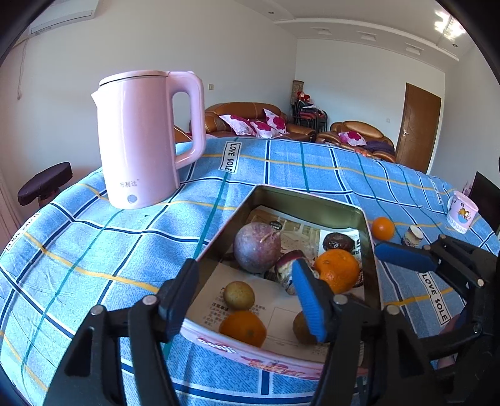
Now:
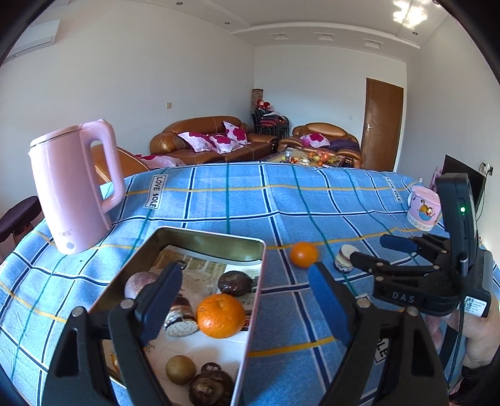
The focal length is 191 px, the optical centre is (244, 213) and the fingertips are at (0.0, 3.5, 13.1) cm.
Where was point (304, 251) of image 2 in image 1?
[385, 225]
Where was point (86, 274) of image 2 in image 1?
[158, 229]
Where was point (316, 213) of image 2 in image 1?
[381, 199]
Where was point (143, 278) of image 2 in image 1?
[265, 227]
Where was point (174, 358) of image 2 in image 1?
[298, 316]
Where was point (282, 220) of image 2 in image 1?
[357, 198]
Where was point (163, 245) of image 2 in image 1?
[255, 205]
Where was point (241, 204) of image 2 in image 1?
[318, 179]
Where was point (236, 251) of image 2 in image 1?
[329, 218]
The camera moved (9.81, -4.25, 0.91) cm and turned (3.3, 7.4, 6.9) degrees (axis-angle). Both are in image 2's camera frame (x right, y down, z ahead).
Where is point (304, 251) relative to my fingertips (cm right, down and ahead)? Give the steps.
In image 1: (385, 225)
Lens distortion: too large to triangulate
Depth by eye: about 23.7 cm
Right of the camera: about 7.9 cm
Down from the camera: about 5.0 cm
Offset = (right, down, depth) - fingertips = (7.9, 5.0, 23.7) - (0.0, 3.5, 13.1) = (7.9, 1.5, 10.6) cm
Between the fingers? no
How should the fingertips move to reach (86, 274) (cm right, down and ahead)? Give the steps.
In image 1: (158, 229)
Lens distortion: too large to triangulate
Depth by eye: about 19.7 cm
Right of the camera: about -23.0 cm
Down from the camera: about 9.0 cm
Offset = (right, down, depth) - fingertips = (-23.0, 9.0, 19.7) - (0.0, 3.5, 13.1) = (-23.0, 5.5, 6.6) cm
Between the fingers? no
